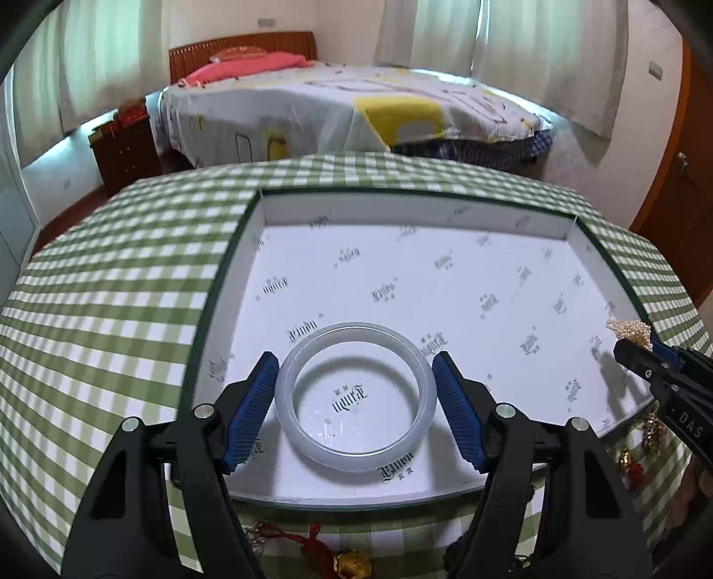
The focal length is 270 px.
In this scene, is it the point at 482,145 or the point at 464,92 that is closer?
the point at 482,145

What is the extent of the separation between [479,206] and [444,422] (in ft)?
0.613

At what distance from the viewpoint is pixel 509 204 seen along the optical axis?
22.5 centimetres

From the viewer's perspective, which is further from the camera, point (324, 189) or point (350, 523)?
point (324, 189)

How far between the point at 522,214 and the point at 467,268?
100 mm

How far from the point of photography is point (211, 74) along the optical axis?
1197 mm

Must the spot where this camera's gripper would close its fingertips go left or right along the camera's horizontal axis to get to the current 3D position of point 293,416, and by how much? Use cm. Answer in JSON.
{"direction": "left", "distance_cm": 2.5}

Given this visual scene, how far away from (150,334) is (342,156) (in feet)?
1.078

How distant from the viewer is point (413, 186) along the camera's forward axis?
10.77 inches

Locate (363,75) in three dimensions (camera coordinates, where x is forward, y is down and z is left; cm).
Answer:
(79.7, -78.8, -2.5)

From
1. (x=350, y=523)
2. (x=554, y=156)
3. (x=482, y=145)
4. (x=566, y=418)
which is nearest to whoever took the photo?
(x=350, y=523)

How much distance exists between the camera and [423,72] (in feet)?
4.474

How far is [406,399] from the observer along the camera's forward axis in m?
0.134

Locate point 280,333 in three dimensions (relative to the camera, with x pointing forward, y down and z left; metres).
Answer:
(0.157, 0.027, 0.045)

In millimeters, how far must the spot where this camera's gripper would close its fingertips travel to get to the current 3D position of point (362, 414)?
29

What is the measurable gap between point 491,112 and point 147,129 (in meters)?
1.954

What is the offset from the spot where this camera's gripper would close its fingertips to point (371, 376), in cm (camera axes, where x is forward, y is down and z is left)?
(1.2, 1.3, -0.8)

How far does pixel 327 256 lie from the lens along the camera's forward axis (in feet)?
0.666

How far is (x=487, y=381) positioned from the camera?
0.463 feet

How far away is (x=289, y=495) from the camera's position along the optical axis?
96mm

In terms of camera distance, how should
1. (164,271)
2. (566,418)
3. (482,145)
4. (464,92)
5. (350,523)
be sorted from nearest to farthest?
(350,523)
(566,418)
(164,271)
(482,145)
(464,92)

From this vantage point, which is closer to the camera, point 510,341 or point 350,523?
point 350,523

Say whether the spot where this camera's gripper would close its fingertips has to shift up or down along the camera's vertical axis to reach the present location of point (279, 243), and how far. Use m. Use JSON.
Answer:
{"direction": "up", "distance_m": 0.070}

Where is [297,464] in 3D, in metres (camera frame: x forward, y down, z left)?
(0.108, 0.084, 0.028)

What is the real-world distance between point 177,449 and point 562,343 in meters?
0.227

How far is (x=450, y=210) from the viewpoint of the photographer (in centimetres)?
22.7
